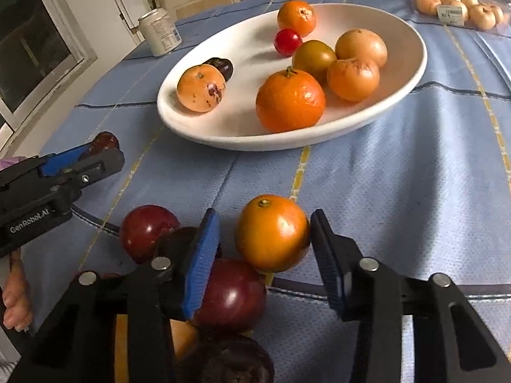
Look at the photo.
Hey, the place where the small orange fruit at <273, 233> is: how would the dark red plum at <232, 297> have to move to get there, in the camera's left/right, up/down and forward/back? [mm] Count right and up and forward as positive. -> (17, 27, 8)
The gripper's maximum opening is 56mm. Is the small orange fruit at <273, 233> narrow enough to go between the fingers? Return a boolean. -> true
